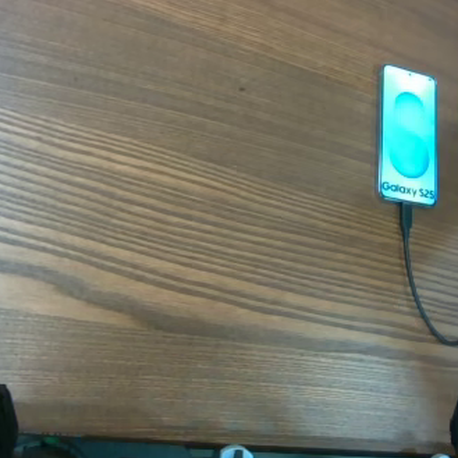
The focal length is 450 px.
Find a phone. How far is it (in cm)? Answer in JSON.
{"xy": [408, 123], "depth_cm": 46.6}
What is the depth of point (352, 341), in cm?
42.0
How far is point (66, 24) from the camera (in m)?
0.368
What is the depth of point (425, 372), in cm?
44.3
